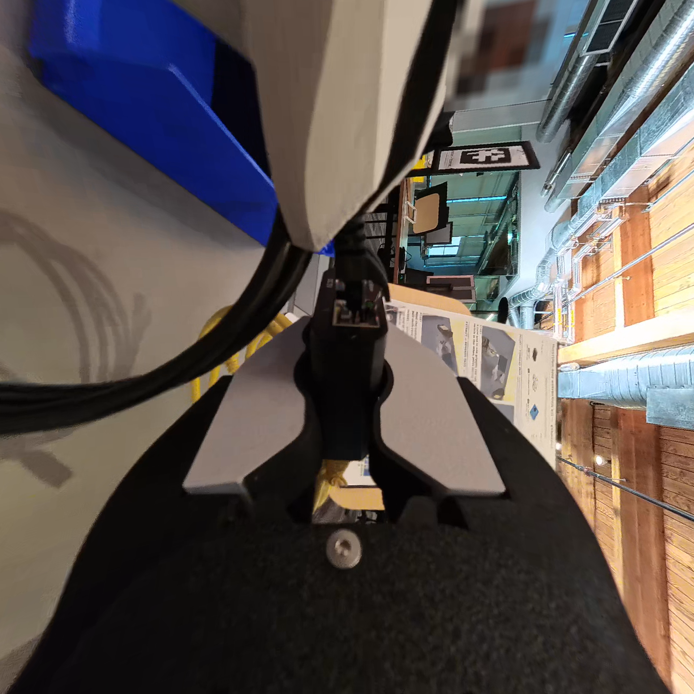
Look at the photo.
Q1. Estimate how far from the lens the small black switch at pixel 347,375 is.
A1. Approximately 8.2 cm

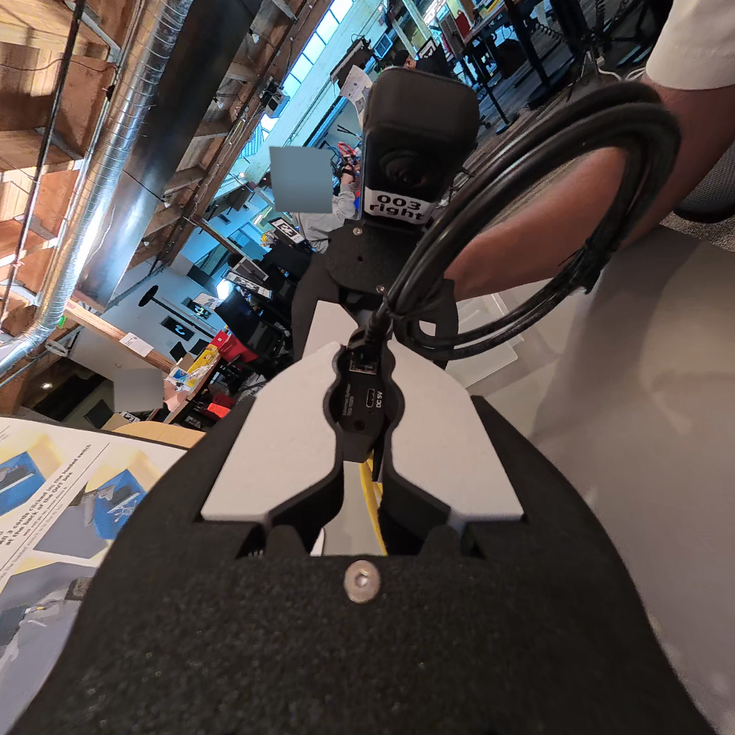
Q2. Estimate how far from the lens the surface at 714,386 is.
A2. Approximately 23.5 cm

